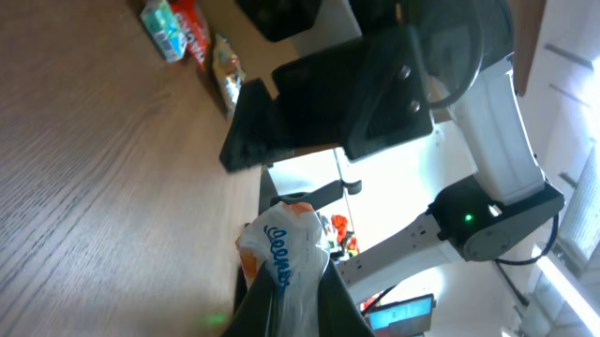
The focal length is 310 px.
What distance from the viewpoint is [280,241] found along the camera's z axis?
0.086m

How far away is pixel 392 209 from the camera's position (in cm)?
248.9

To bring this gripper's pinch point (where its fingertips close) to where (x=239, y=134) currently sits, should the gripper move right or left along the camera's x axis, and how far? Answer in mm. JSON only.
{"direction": "left", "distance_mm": 40}

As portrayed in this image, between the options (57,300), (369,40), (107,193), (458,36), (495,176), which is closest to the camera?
(369,40)

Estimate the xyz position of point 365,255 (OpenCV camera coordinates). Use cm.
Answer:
(9.5, 12.8, 45.3)

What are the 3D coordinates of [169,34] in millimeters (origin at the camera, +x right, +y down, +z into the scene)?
(-190, -194, 435)

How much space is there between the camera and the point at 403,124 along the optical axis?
17.4 centimetres

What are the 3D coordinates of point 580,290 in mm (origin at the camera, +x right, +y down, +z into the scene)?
(2055, 895, 2217)

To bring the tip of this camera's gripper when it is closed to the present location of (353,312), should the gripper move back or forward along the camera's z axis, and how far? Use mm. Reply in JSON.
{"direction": "back", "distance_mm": 33}

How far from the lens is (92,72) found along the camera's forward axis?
30.0 cm

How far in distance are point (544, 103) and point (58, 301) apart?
270.5 centimetres

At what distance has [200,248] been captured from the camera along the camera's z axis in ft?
1.401

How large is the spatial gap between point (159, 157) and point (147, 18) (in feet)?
0.653

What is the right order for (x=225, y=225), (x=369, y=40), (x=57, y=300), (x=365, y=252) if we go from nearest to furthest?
(x=369, y=40), (x=57, y=300), (x=365, y=252), (x=225, y=225)

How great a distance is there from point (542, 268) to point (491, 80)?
3015 millimetres

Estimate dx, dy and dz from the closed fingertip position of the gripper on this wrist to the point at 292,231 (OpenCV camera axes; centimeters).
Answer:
(-0.1, -1.5, -0.7)

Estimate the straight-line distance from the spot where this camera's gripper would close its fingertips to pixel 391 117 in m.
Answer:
0.113

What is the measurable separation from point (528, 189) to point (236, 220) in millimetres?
461

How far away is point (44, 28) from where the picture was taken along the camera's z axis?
0.258 m

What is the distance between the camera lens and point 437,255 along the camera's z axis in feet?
1.307

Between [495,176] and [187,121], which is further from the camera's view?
[187,121]

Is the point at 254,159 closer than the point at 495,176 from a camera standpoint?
Yes

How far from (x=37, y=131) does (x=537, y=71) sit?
8.744 feet

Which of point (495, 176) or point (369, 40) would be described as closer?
point (369, 40)

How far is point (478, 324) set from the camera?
3.174 m

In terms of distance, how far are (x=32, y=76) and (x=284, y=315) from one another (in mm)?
285

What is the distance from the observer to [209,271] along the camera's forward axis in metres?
0.438
